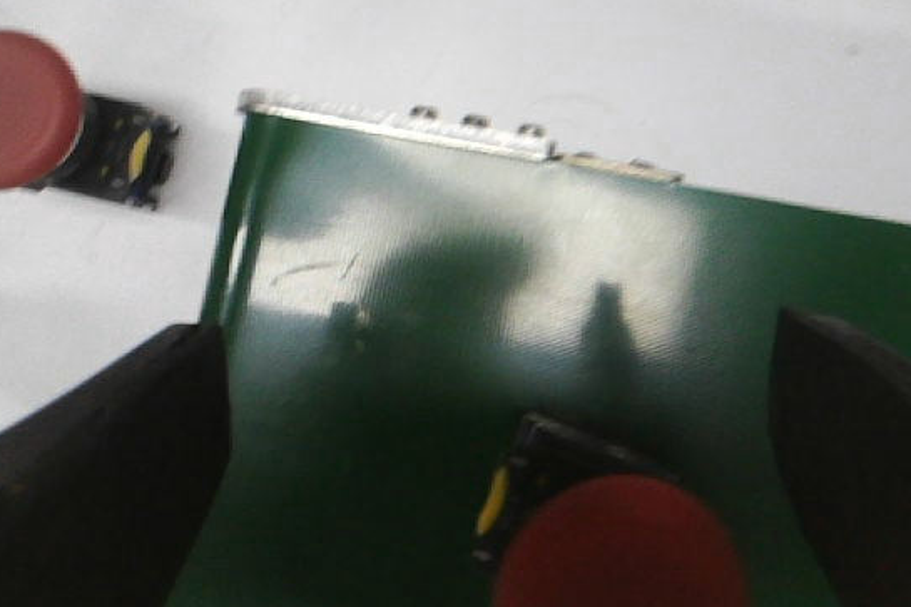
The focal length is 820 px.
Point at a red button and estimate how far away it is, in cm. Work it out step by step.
Location: (22, 101)
Edge pixels: (22, 34), (22, 184)
Span in pixels = 184 - 34 = 150 px
Actual span: about 3.6 cm
Distance = focal length * actual span / span in pixels = 820 * 3.6 / 150 = 19.7 cm
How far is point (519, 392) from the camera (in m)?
0.197
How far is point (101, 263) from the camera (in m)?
0.264
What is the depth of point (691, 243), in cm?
20.3
